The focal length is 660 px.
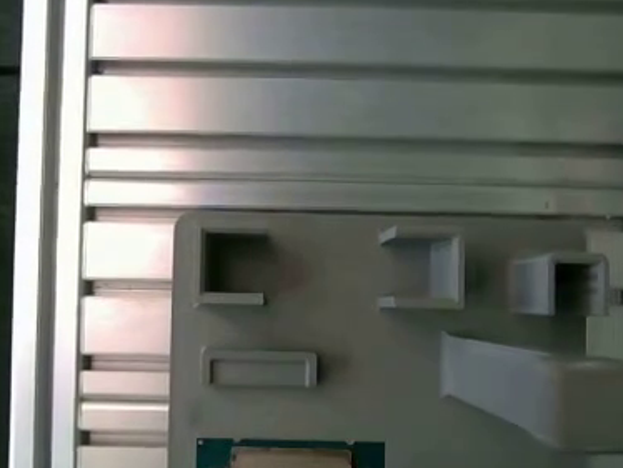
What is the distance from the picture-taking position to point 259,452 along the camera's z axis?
0.162 metres

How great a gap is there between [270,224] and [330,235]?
32 millimetres

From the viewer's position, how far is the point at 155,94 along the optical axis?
1.166 feet

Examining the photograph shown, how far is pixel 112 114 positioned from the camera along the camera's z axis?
1.156 ft

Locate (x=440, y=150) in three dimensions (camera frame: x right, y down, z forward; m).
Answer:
(0.069, -0.044, 0.368)

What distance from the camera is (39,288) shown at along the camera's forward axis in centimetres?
33.9

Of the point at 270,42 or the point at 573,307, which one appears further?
the point at 270,42

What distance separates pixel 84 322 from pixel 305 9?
20.8cm

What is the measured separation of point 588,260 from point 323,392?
14.3 centimetres

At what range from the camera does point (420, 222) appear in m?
0.360

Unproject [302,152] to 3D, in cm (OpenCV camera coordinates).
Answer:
(-0.5, -4.4, 36.1)

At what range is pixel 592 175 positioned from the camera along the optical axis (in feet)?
1.225

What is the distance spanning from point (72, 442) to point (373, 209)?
0.666 ft

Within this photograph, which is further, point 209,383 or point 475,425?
point 475,425

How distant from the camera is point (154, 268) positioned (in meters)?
0.347

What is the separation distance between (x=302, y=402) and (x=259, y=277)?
6.9 centimetres

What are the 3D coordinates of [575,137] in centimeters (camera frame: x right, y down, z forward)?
(14.2, -5.2, 37.4)

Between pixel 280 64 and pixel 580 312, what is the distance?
7.84 inches

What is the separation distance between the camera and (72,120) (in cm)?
35.0

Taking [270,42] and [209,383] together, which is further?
[270,42]

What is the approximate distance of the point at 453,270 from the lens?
0.317 meters
